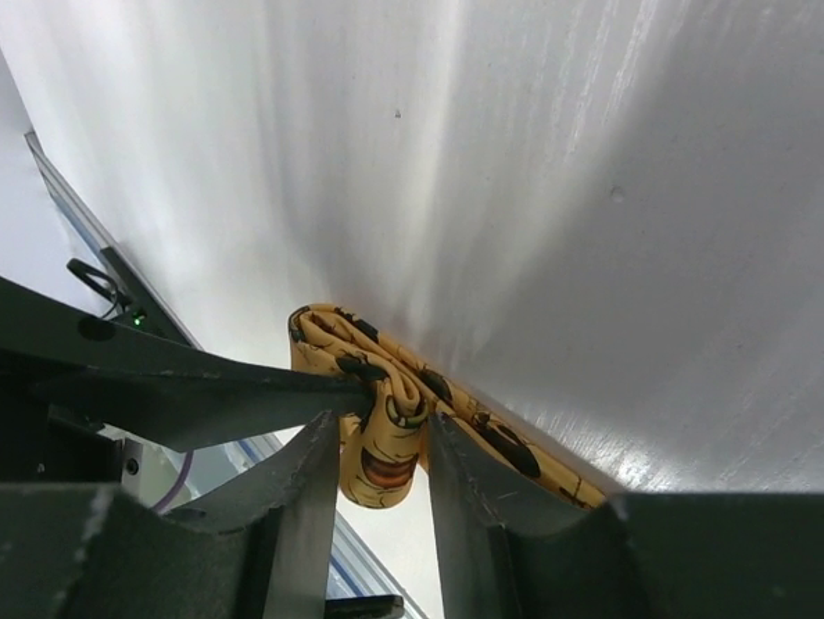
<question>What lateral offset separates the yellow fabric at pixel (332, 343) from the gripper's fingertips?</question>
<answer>1.5 cm to the left, approximately.</answer>
